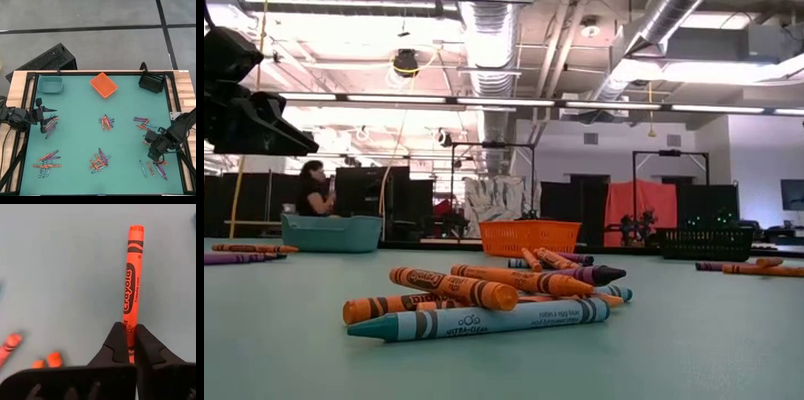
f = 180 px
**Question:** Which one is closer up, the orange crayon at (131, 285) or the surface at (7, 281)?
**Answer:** The orange crayon at (131, 285), I think.

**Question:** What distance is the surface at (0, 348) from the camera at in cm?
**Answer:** It's about 14.1cm away.

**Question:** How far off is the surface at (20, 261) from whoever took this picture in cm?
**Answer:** Roughly 13.0cm from the viewpoint.

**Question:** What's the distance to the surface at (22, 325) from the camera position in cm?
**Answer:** The depth is 14.0cm.

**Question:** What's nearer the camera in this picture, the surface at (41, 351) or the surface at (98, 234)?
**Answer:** The surface at (98, 234) is closer to the camera.

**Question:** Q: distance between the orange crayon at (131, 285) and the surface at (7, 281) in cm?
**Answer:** 9.4cm or so.

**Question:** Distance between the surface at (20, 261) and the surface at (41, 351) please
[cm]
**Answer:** Straight line: 7.0cm.

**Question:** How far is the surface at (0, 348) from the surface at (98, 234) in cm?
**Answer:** About 11.3cm, straight-line.

